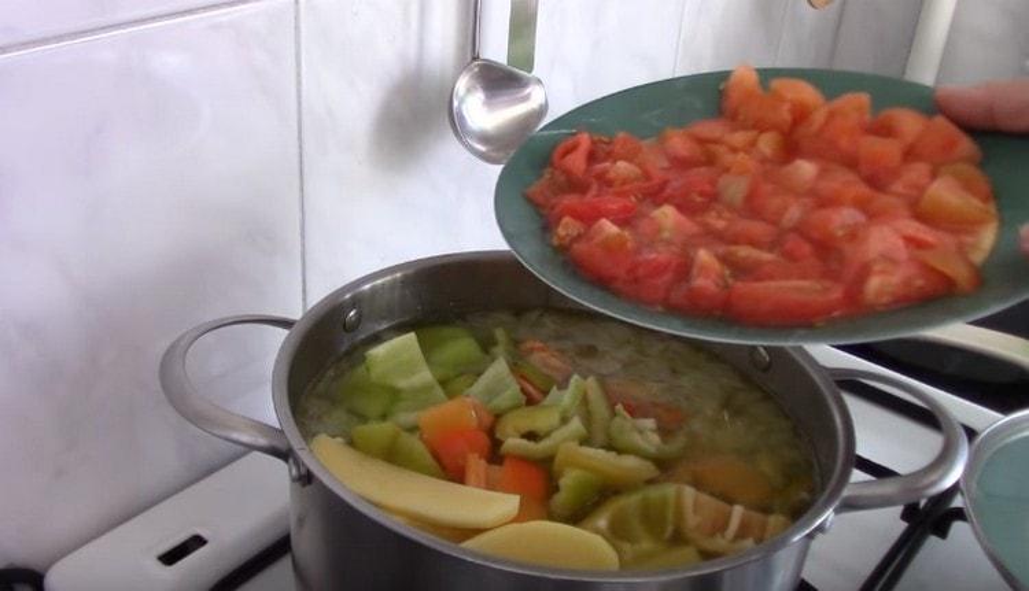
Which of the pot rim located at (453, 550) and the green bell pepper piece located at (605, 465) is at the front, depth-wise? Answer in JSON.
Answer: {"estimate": "pot rim"}
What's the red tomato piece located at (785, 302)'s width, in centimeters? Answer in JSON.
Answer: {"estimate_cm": 1.7}
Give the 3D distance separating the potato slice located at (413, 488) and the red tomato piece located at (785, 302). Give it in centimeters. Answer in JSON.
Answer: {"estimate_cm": 16.4}
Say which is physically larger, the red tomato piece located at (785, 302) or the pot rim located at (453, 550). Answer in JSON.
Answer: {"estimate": "pot rim"}
